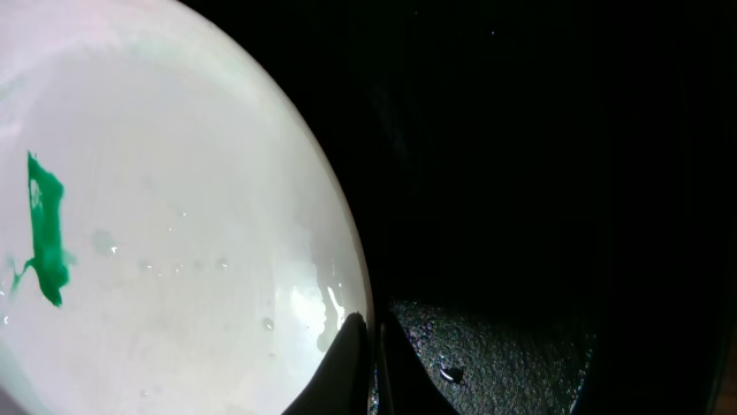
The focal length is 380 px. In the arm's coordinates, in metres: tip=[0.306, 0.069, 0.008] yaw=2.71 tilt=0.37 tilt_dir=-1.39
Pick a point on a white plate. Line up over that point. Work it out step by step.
White plate: at (219, 278)
Going straight down, the gripper lands at: (377, 315)
Gap right in the picture ≈ -0.052 m
Gap up in the picture ≈ 0.008 m
Picture right, in the arm's axes = (cos(yaw), sin(yaw)) = (cos(2.71), sin(2.71)) = (-0.908, 0.418)
Picture up, in the arm's axes = (-sin(yaw), cos(yaw)) = (-0.418, -0.908)
Move = gap right · picture right + gap up · picture up = -0.052 · (-0.908, 0.418) + 0.008 · (-0.418, -0.908) = (0.044, -0.029) m
Goal = tip + move = (0.306, 0.069) + (0.044, -0.029) = (0.350, 0.040) m
Length of the move = √(0.044² + (-0.029)²) = 0.053 m
Lined up before the move (within 0.02 m)? 0.053 ≥ 0.02, so no
